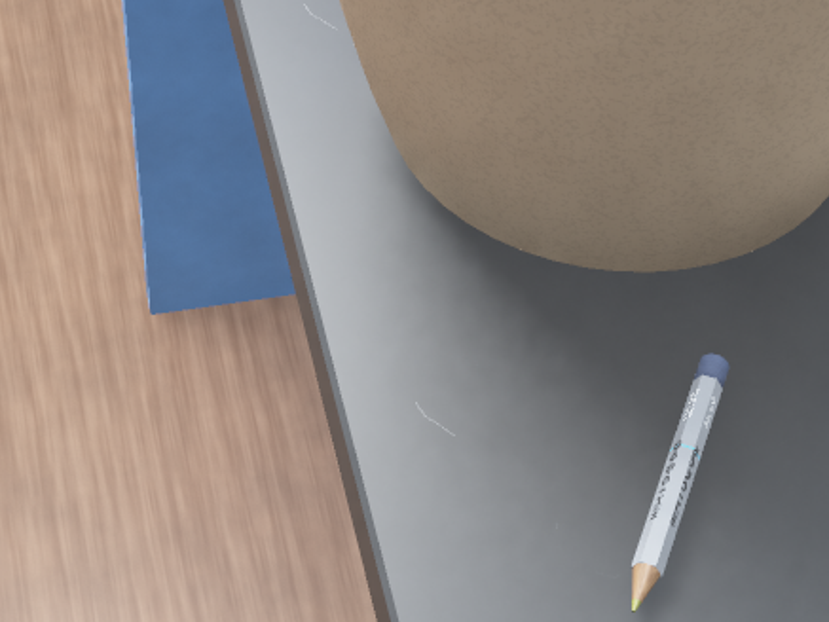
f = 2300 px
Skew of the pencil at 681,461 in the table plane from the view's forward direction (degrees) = 17
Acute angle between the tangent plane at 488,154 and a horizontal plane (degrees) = 76
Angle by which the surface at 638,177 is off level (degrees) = 78
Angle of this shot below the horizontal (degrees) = 49
